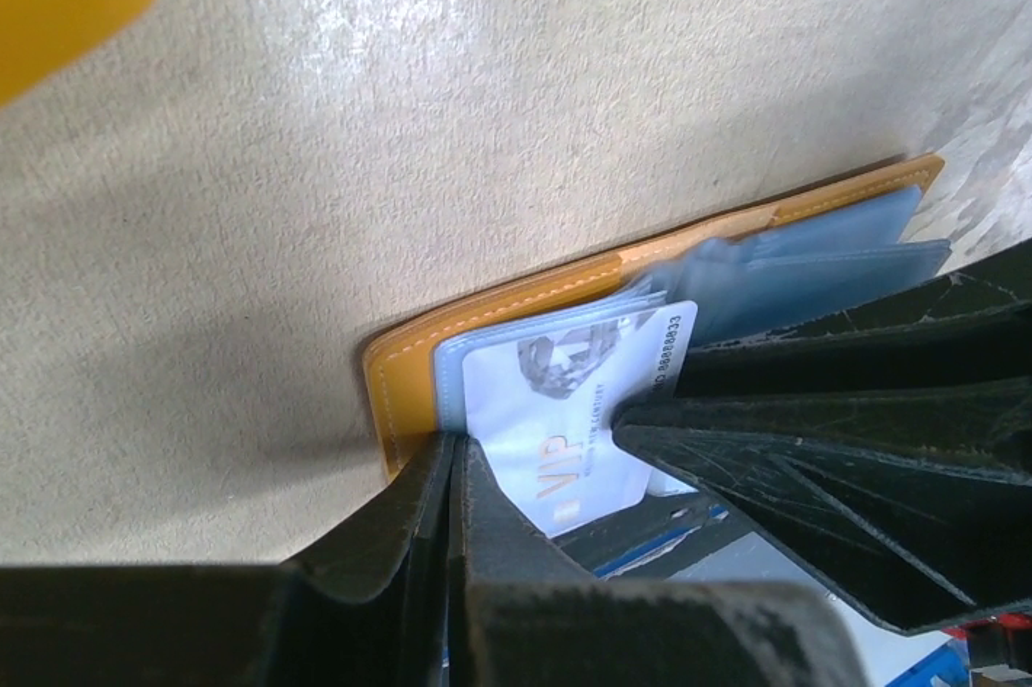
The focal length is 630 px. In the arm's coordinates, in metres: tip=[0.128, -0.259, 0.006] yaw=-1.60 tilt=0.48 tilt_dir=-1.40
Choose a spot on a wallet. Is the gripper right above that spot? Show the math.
Wallet: at (397, 360)
Spot straight below the gripper: (444, 432)
Gap right in the picture ≈ -0.012 m
Gap up in the picture ≈ 0.035 m
Picture right, in the arm's axes = (cos(yaw), sin(yaw)) = (cos(-1.60), sin(-1.60)) = (-0.029, -1.000)
Picture up, in the arm's axes = (-sin(yaw), cos(yaw)) = (1.000, -0.029)
Move = gap right × picture right + gap up × picture up = -0.012 × (-0.029, -1.000) + 0.035 × (1.000, -0.029) = (0.035, 0.011) m
Goal = tip + move = (0.128, -0.259) + (0.035, 0.011) = (0.163, -0.248) m
Distance to move = √(0.035² + 0.011²) = 0.037 m
Lined up (within 0.02 m)? 0.037 ≥ 0.02, so no
